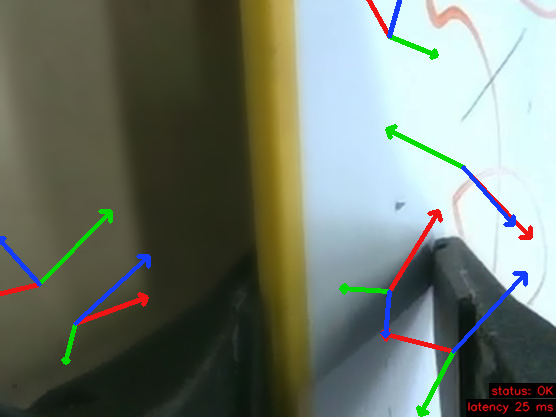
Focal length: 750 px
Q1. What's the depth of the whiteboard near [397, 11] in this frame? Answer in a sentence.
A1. From the viewpoint of this photo, the whiteboard near [397, 11] is 13.5 centimetres away.

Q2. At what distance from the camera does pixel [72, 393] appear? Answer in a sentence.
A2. The distance from the camera to pixel [72, 393] is 8.0 centimetres.

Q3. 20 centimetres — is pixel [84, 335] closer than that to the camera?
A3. yes

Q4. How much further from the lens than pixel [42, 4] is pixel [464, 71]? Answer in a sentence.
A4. How much farther pixel [464, 71] is than pixel [42, 4] from the camera: 3.8 centimetres.

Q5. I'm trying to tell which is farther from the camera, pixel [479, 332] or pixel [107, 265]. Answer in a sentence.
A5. When pixel [479, 332] and pixel [107, 265] are compared by camera distance, the farther is pixel [107, 265].

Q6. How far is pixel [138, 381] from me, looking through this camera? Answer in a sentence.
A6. Pixel [138, 381] lies at roughly 8.1 centimetres from the camera.

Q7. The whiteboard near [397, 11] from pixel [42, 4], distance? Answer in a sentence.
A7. Going straight from the whiteboard near [397, 11] to pixel [42, 4] covers 6.1 centimetres.

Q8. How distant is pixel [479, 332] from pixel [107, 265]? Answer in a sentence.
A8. distance from pixel [107, 265] to pixel [479, 332] is roughly 7.1 centimetres

